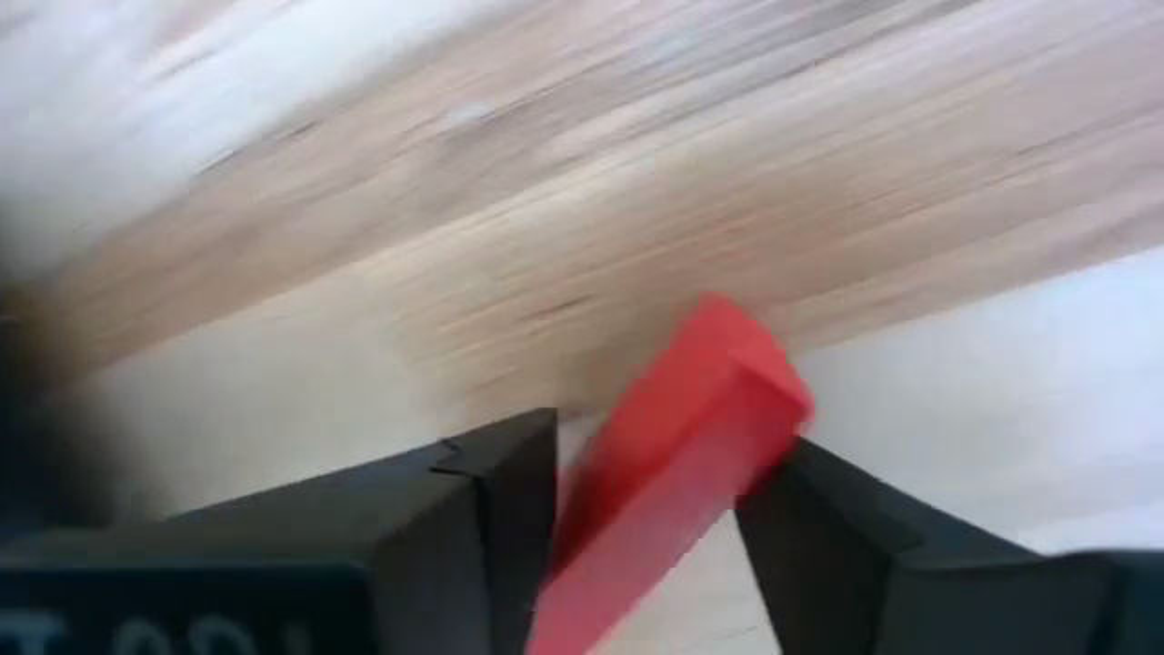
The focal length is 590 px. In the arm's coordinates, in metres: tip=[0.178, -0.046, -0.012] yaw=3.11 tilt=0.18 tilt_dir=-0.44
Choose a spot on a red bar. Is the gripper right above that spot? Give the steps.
Red bar: at (673, 457)
Where the gripper would land: (642, 436)
Gap right in the picture ~ 0.006 m
Gap up in the picture ~ 0.010 m (as if seen from straight overhead; perspective puts the point's pixel below the landing spot)
Picture right, in the arm's axes = (cos(yaw), sin(yaw)) = (cos(3.11), sin(3.11)) = (-1.000, 0.032)
Picture up, in the arm's axes = (-sin(yaw), cos(yaw)) = (-0.032, -1.000)
Move = gap right * picture right + gap up * picture up = 0.006 * (-1.000, 0.032) + 0.010 * (-0.032, -1.000) = (-0.006, -0.010) m
Goal = tip + move = (0.178, -0.046) + (-0.006, -0.010) = (0.172, -0.056) m
Length of the move = sqrt((-0.006)**2 + (-0.010)**2) = 0.012 m
Lined up (within 0.02 m)? 0.012 < 0.02, so yes
